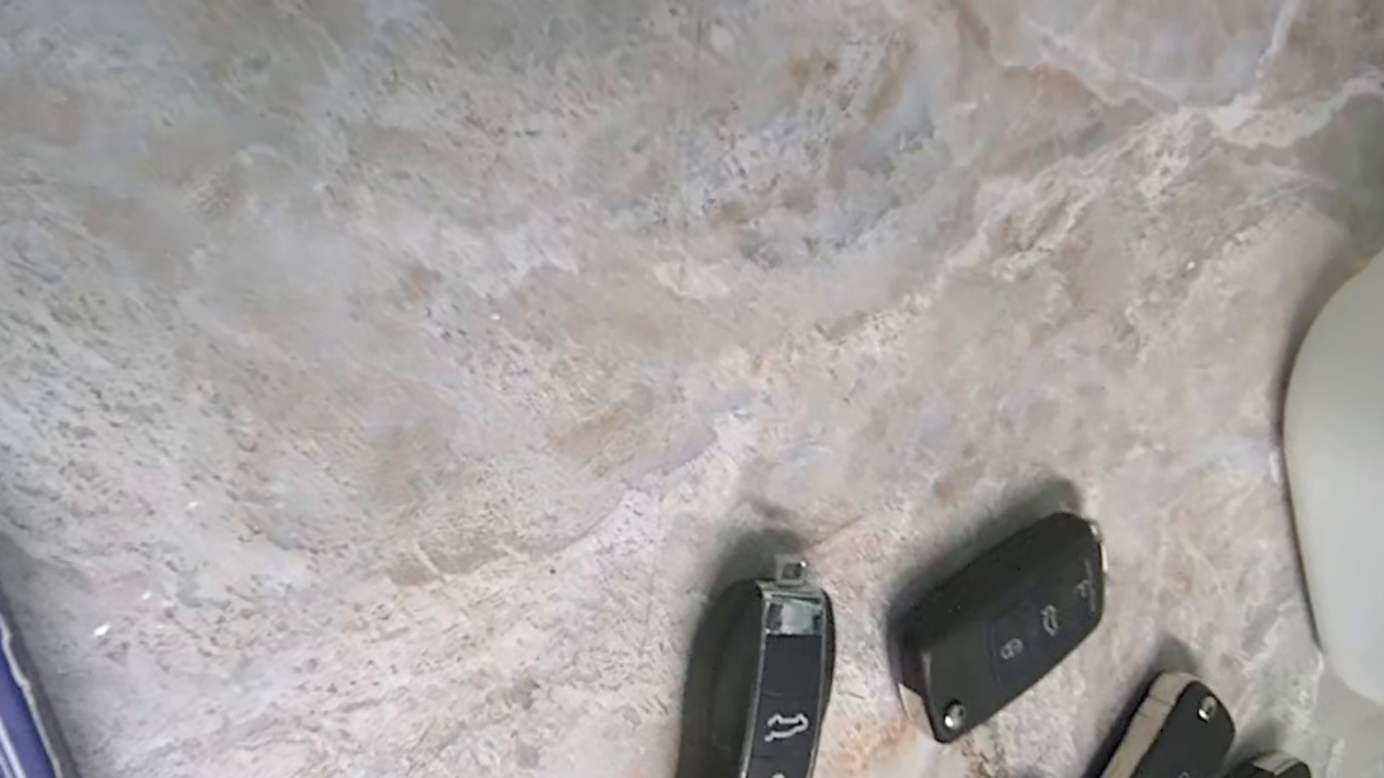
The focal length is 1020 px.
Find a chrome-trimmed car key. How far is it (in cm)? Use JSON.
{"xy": [759, 697], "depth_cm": 20.8}
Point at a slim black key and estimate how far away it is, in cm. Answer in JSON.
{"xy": [979, 641], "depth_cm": 23.9}
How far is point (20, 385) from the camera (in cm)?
15.3
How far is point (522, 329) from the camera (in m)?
0.189
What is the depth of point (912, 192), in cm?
22.7
